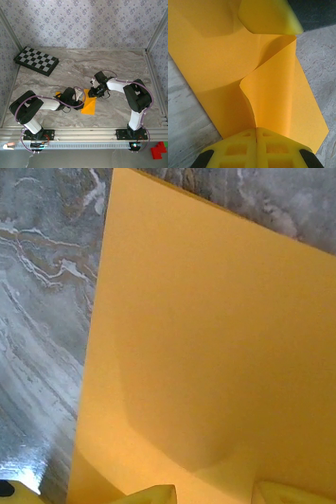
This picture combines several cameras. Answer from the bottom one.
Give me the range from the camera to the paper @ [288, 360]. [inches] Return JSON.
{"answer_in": 3.0}

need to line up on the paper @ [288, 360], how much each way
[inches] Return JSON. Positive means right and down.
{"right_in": 0.6, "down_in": -1.5}

